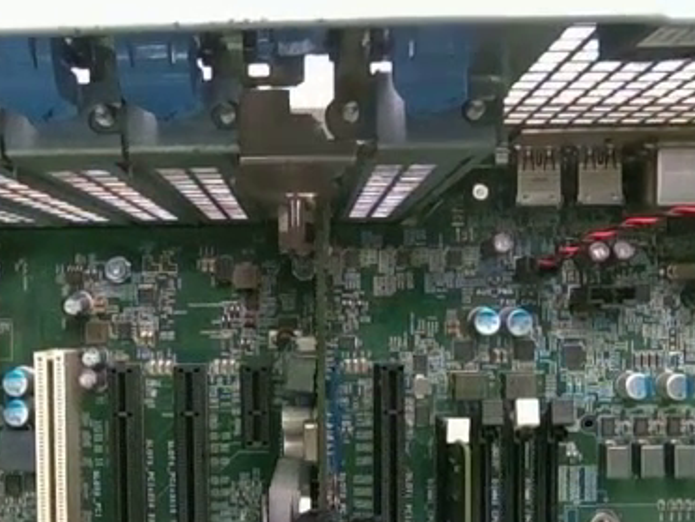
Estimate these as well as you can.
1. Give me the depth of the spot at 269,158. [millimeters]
Around 125mm
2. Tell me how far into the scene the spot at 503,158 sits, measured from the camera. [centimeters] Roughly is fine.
Around 21cm
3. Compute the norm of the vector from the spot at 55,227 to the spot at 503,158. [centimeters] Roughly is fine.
Around 13cm
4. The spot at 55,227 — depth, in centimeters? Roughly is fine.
Around 22cm
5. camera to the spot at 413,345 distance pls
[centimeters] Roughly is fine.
Around 23cm
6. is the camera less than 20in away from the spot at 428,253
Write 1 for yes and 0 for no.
1
